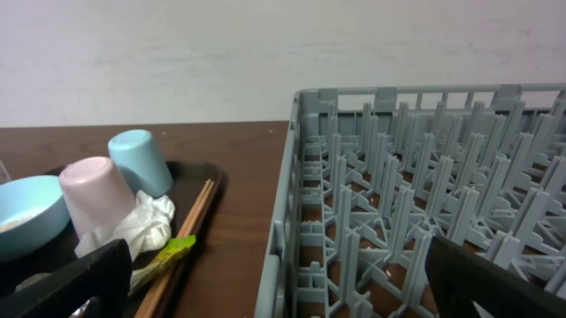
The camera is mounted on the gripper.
How far does the hand need to go straight ahead to be even with the pale pink cup @ (97, 193)?
(1) 19.1 centimeters (2) 27.7 centimeters (3) 40.1 centimeters
1
Does the light-blue bowl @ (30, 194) lie closer than 100 centimeters to the tips of the claw?
(1) No (2) Yes
2
The black tray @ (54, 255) right of the gripper?
(1) Yes (2) No
2
I need the distance between the fingertips and the light-blue cup @ (136, 155).
(1) 68.2 centimeters (2) 33.4 centimeters (3) 47.7 centimeters
2
